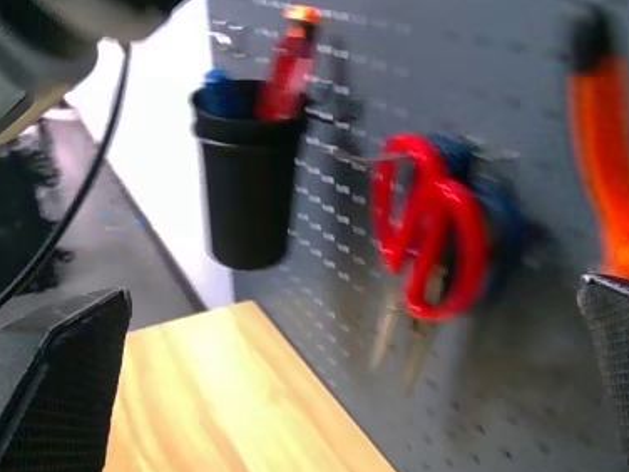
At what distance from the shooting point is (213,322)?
73.4cm

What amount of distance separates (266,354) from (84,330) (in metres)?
0.602

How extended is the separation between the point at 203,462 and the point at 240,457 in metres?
0.030

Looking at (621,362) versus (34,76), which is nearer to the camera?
(621,362)

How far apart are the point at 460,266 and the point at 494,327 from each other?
0.228 feet

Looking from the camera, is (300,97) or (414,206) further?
(300,97)

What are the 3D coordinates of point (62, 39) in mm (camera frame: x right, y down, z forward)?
(-85, -66, 222)

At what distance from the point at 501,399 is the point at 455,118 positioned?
6.19 inches

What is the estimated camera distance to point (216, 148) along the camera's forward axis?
0.426 m

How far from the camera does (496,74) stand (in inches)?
12.45

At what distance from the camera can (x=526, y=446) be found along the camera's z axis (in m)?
0.359

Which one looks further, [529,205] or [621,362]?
[529,205]

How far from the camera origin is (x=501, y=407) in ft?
1.215

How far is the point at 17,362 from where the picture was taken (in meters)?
0.070

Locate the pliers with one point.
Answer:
(613, 171)

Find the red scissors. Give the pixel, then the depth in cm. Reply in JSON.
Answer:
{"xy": [427, 233], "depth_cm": 30.6}

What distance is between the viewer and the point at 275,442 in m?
0.550

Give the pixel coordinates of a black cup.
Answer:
(248, 183)

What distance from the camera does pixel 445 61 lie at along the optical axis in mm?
348

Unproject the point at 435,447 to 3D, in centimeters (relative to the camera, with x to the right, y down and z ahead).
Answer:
(8.4, 14.7, 45.2)
